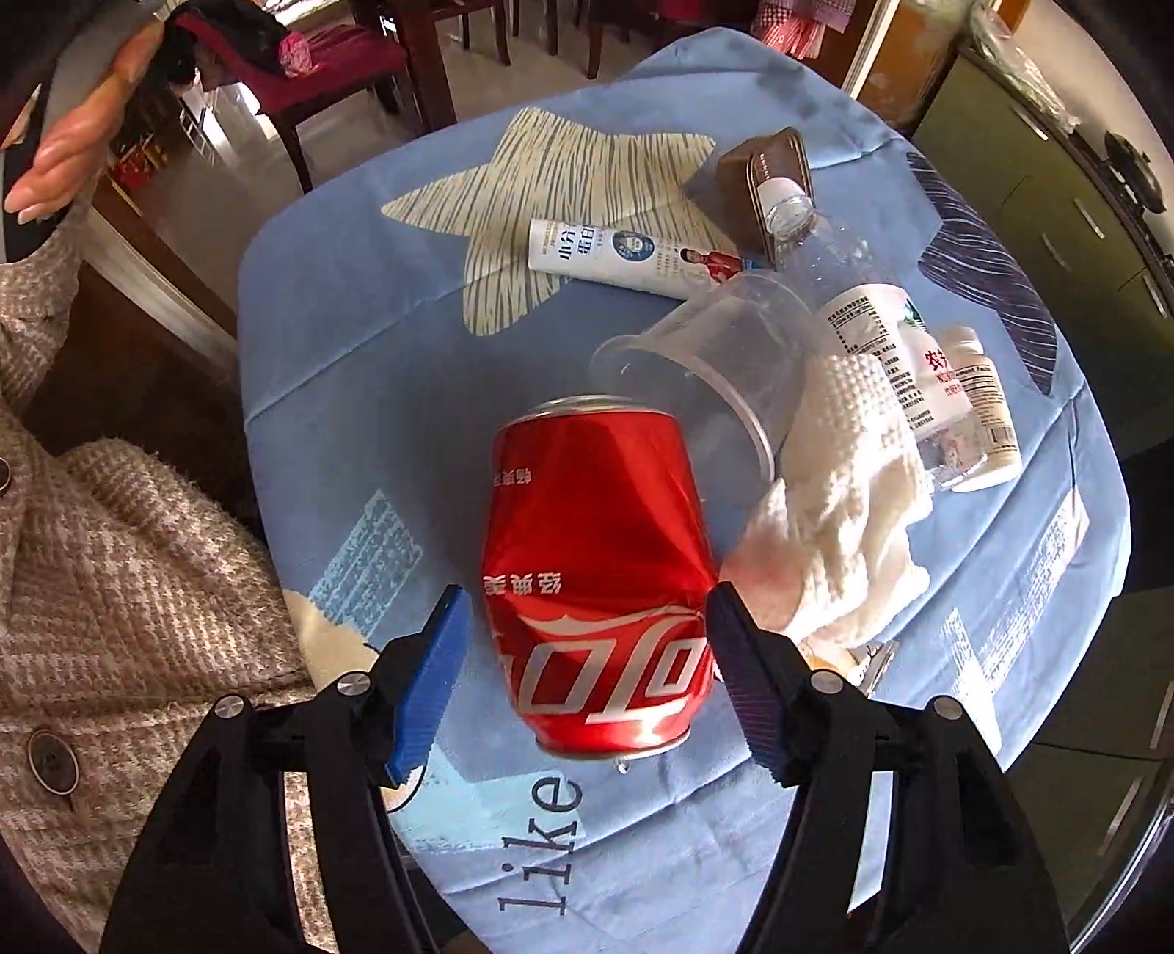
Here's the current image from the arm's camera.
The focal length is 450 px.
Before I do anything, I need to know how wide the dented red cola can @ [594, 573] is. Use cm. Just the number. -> 7.4
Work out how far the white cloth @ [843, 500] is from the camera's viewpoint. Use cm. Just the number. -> 12.5
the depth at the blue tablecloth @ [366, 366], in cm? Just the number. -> 20.7
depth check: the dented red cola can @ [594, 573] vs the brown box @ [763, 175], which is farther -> brown box
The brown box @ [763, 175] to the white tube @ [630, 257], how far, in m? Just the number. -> 0.089
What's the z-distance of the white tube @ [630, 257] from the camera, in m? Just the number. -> 0.194
